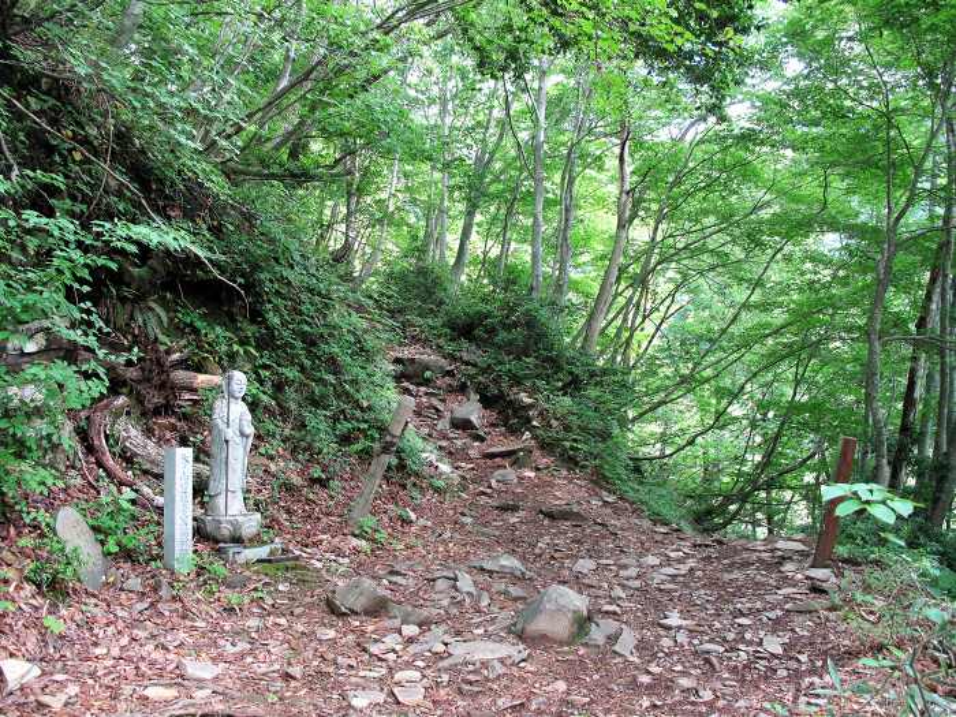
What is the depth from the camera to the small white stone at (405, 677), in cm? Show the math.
Opposite edges: (392, 677), (422, 676)
True span across the view ≈ 18.7 cm
Span in pixels = √((422 − 392)² + (677 − 676)²) = 30 px
Focal length ≈ 590 px
Distance = focal length × true span / span in pixels = 590 × 18.7 / 30 = 367.8 cm
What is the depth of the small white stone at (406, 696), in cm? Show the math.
Opposite edges: (392, 692), (425, 692)
True span across the view ≈ 19.6 cm
Span in pixels = 425 − 392 = 33 px
Distance = focal length × true span / span in pixels = 590 × 19.6 / 33 = 350.4 cm
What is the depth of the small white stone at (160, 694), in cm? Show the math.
Opposite edges: (142, 693), (178, 693)
True span across the view ≈ 19.6 cm
Span in pixels = 178 − 142 = 36 px
Distance = focal length × true span / span in pixels = 590 × 19.6 / 36 = 321.2 cm
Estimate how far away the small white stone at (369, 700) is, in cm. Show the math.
Opposite edges: (347, 698), (385, 698)
True span across the view ≈ 21.8 cm
Span in pixels = 385 − 347 = 38 px
Distance = focal length × true span / span in pixels = 590 × 21.8 / 38 = 338.5 cm
